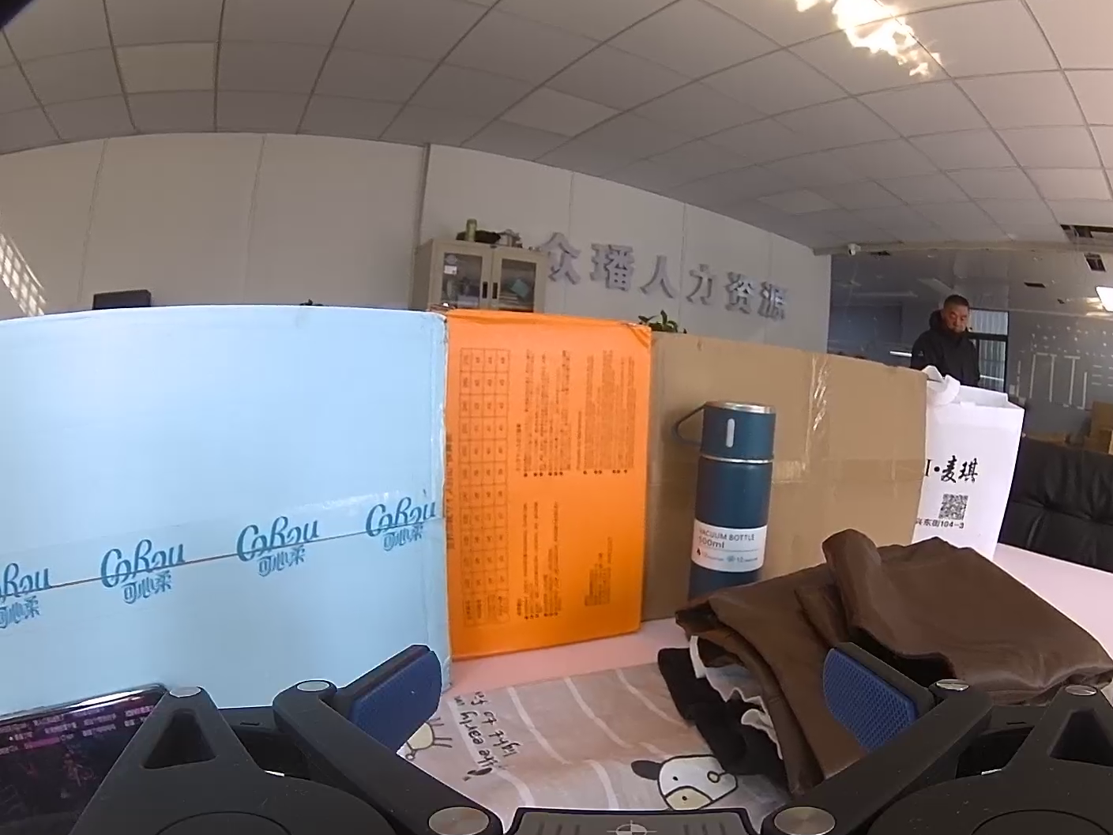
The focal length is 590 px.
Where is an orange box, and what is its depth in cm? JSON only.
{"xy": [545, 484], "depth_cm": 48.0}
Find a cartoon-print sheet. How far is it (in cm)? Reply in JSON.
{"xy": [600, 721], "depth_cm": 39.5}
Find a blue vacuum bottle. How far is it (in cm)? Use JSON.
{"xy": [731, 496], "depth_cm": 49.1}
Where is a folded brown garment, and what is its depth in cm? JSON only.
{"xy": [932, 618], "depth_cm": 33.7}
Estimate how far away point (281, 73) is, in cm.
204.7
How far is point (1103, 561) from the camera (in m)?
1.31
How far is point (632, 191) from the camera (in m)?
4.41
